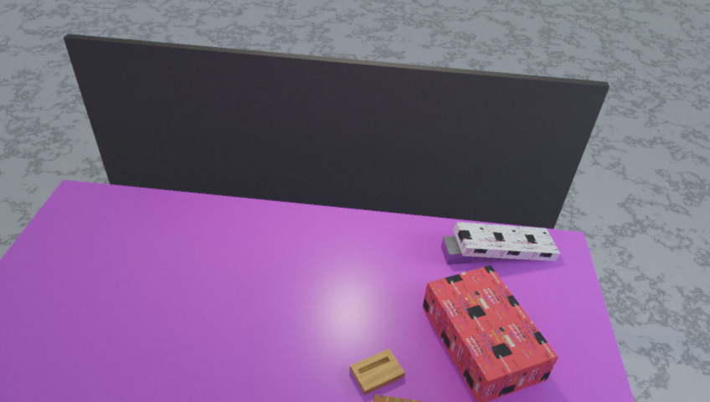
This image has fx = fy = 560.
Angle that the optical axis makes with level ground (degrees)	41 degrees
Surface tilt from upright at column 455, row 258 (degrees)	1 degree
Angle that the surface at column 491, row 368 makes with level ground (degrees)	0 degrees
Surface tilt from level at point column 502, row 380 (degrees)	89 degrees
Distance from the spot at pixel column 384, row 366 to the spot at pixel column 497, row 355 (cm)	19.0 cm
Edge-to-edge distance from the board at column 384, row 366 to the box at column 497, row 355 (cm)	9.5 cm
